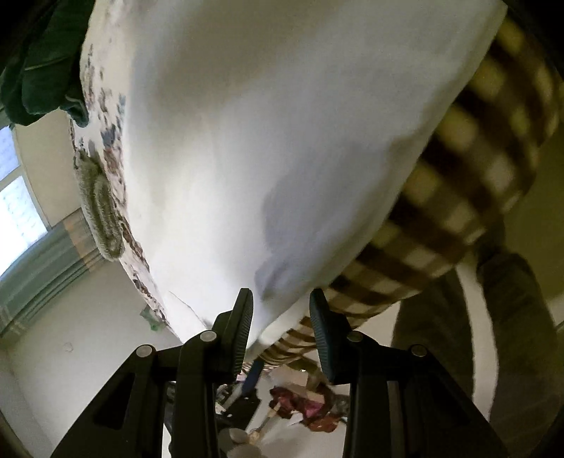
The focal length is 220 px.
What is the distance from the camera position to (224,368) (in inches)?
2.48

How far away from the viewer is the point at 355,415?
41mm

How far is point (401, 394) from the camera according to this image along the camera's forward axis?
0.170 ft

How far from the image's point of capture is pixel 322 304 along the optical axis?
101mm

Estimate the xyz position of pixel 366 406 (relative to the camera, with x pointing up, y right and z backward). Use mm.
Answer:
(-45, 23, -42)

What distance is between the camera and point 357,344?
0.225 ft

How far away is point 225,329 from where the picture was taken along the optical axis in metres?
0.084

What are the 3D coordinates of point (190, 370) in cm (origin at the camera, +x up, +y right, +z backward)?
(-4.1, -2.8, -5.5)

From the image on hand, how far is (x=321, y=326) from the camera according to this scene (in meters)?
0.087

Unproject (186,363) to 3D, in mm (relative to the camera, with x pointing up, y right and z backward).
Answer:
(-41, -31, -58)

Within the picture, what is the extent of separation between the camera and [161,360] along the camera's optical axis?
2.45 inches

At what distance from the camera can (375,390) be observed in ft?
0.153
